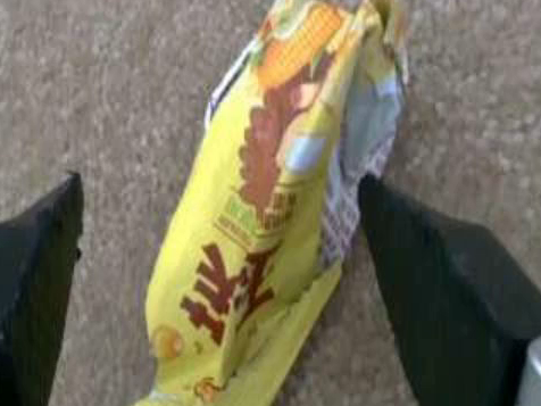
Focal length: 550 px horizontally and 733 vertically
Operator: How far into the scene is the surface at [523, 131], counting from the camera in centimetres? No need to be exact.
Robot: 16
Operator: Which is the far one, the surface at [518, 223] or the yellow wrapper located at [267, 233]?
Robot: surface at [518, 223]
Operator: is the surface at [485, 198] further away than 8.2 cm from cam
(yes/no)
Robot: Yes.
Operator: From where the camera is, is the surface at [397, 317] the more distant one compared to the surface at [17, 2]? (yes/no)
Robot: No.
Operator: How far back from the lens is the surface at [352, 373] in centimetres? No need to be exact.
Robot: 15
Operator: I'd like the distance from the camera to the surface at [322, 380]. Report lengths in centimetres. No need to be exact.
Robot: 15
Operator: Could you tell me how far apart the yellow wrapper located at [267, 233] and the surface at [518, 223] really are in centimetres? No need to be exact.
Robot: 7
